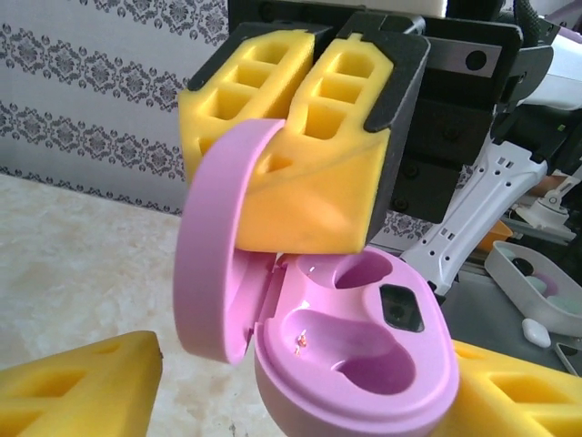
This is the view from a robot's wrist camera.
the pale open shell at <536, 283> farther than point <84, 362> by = 70.3 centimetres
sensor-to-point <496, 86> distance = 11.6 centimetres
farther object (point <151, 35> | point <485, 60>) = point <151, 35>
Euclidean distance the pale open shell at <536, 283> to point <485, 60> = 84.3 centimetres
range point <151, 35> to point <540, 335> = 88.2 centimetres
